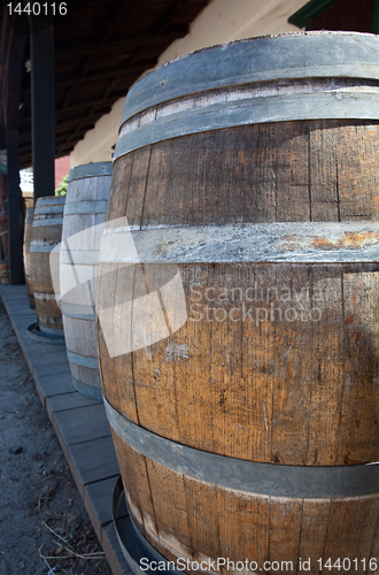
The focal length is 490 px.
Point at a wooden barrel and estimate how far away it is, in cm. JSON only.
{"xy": [83, 268], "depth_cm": 191.6}
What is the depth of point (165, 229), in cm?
104.3
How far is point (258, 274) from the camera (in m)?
0.97
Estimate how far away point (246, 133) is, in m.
1.00
